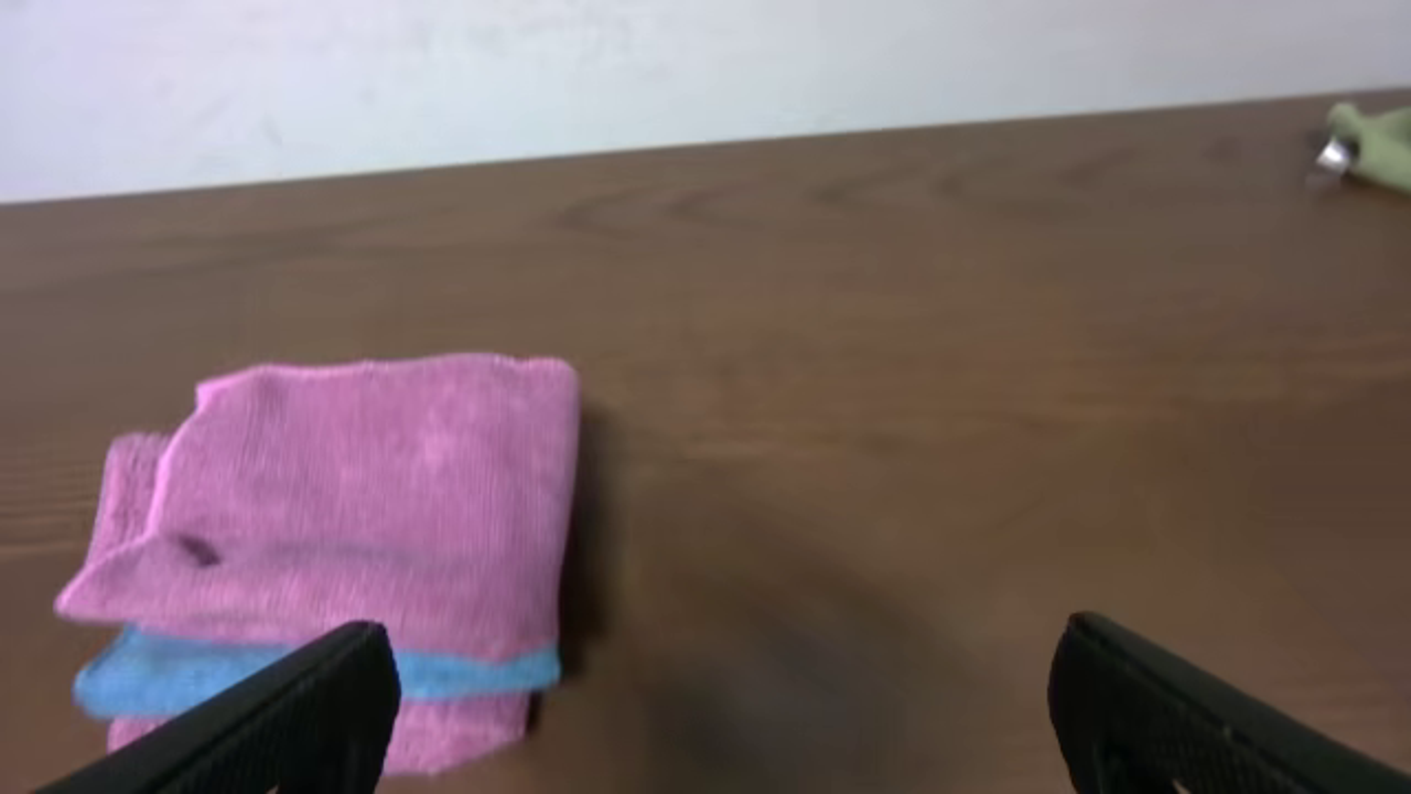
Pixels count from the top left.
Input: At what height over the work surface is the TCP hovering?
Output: about 196 millimetres
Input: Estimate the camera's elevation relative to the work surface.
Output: about 288 millimetres
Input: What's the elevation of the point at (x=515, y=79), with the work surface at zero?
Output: about 59 millimetres
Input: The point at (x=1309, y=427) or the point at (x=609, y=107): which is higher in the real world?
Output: the point at (x=609, y=107)
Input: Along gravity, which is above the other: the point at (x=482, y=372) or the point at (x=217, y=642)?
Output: the point at (x=482, y=372)
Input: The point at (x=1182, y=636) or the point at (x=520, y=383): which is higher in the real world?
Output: the point at (x=520, y=383)
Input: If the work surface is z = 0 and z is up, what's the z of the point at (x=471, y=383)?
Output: about 90 millimetres
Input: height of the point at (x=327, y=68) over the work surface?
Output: about 79 millimetres
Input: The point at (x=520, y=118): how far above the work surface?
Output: about 29 millimetres
